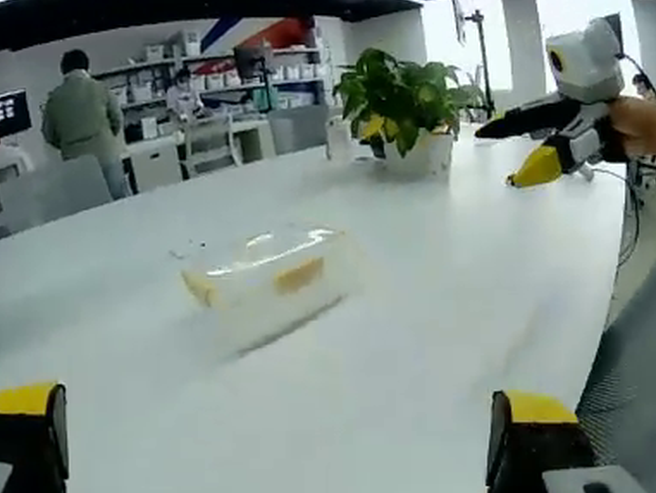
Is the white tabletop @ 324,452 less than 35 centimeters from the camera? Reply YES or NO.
YES
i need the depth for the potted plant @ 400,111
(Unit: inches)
Looks like 32.2 inches.
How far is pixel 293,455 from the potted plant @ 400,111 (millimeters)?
Roughly 775 millimeters.
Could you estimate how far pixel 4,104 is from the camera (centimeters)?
Maybe 202.9 centimeters.
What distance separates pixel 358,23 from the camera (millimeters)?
Approximately 7013 millimeters.
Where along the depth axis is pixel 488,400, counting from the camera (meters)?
Roughly 0.268 meters from the viewpoint.
